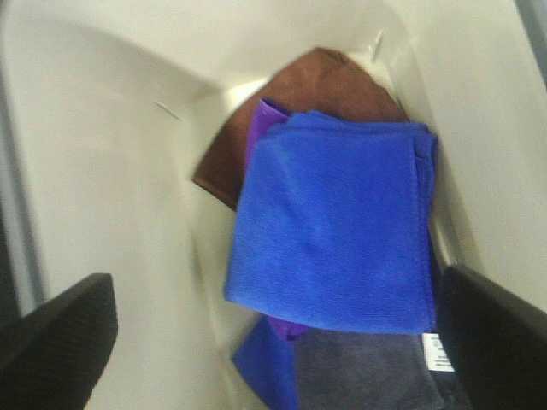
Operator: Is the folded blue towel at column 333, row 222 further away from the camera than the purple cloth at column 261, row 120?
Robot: No.
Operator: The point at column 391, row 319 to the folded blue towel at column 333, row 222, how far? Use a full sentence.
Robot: The distance from the point at column 391, row 319 to the folded blue towel at column 333, row 222 is 3.0 in.
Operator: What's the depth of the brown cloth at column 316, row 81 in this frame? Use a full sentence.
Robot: The camera sees the brown cloth at column 316, row 81 at a depth of 15.3 in.
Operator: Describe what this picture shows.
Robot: A gripper's two dark fingers are held over a deep off-white container in which a folded blue cloth lies on top of brown, purple, grey and other blue cloths.
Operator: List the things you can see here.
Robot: There are blue, brown, purple and grey cloths, a white tag, an off-white container and two dark gripper fingers.
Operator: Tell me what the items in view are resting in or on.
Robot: They are lying at the bottom of a deep off-white container that looks like a drawer or bin.
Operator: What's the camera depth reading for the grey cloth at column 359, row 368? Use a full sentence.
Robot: In camera coordinates, the grey cloth at column 359, row 368 has a depth of 13.3 in.
